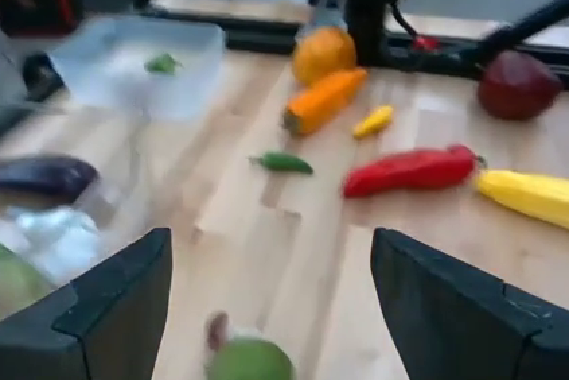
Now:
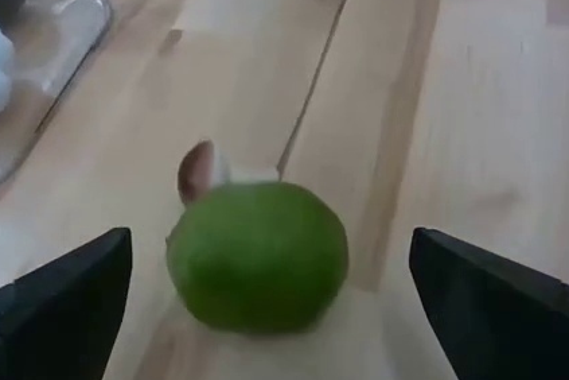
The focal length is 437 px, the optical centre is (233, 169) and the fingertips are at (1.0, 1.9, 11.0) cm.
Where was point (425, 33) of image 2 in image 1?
[340, 252]
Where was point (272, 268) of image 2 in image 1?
out of view
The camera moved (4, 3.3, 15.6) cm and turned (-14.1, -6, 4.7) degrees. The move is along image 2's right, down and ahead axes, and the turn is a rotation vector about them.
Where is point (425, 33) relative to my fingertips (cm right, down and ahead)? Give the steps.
In image 1: (340, 252)
Lens distortion: small
Without the rotation = (340, 252) rotated by (14.1, 6, -4.7) degrees = (390, 133)
Disparity in y = 133 - 33 = 100 px
Pixels from centre = 133 - 169 = -36 px
Depth = (focal length * move down - pixels from centre * move ahead) / disparity = (437 * 3.3 - (-36) * 15.6) / 100 = (1442.1 - (-561.6)) / 100 = 2003.7 / 100 = 20.0 cm
Right of the camera = (x - centre x) * depth / focal length = (425 - 233) * 20.0 / 437 = 8.8 cm
Down from the camera = (y - centre y) * depth / focal length = (33 - 169) * 20.0 / 437 = -6.2 cm
From the fingertips = (right, down, depth) - fingertips = (8.8, -6.2, 20.0) - (1.0, 1.9, 11.0) = (7.8, -8.1, 9.0) cm
Between the fingers? no
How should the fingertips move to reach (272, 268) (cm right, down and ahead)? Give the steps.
In image 1: out of view, so can't triangulate
Depth by eye ~ 11.2 cm
Right of the camera = (x - centre x) * depth / focal length = (272 - 233) * 11.2 / 437 = 1.0 cm
Down from the camera = (y - centre y) * depth / focal length = (268 - 169) * 11.2 / 437 = 2.5 cm
From the fingertips = (right, down, depth) - fingertips = (1.0, 2.5, 11.2) - (1.0, 1.9, 11.0) = (0.0, 0.6, 0.2) cm
Between the fingers? yes
